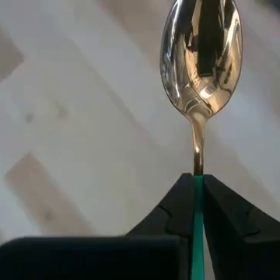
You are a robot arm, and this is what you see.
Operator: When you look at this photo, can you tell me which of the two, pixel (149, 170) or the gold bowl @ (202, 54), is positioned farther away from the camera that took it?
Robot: Pixel (149, 170)
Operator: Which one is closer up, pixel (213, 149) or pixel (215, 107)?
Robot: Pixel (215, 107)
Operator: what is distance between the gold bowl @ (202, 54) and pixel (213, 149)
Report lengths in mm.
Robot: 117 mm
